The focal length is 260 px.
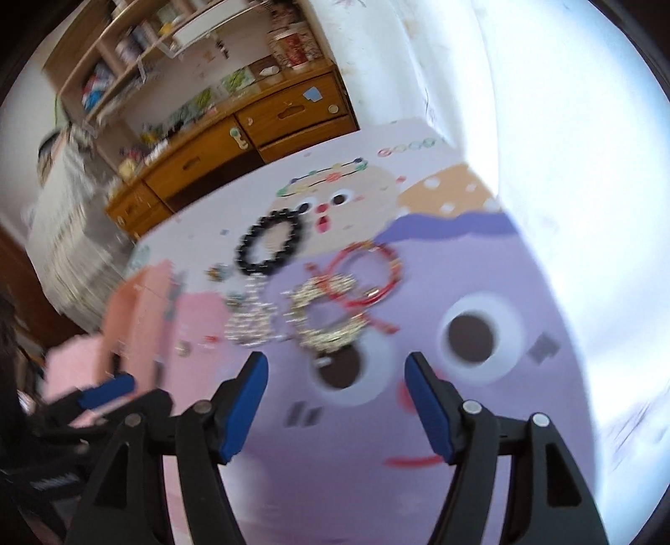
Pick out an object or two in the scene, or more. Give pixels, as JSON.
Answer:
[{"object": "gold bracelet", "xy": [302, 302]}]

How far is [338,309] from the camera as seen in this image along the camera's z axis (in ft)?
0.704

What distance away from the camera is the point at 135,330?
0.244 meters

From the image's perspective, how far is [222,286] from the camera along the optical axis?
0.281 meters

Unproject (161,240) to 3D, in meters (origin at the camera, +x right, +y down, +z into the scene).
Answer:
(-0.354, -0.097, 0.424)

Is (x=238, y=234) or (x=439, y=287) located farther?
(x=238, y=234)

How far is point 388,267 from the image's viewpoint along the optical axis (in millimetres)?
219

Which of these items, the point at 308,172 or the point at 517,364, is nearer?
the point at 517,364

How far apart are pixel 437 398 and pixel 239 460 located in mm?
185

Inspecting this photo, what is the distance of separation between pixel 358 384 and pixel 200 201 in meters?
0.453

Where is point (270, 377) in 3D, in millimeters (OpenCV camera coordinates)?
(-56, 75, 203)

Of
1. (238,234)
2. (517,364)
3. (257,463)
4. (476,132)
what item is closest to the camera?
(517,364)

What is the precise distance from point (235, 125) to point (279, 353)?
31.39 inches

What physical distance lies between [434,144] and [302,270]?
245mm

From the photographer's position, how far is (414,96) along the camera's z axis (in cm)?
32.5

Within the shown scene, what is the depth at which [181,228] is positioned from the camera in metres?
0.409

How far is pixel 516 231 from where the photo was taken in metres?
0.191

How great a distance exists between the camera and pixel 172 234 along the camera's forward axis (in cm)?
41.3
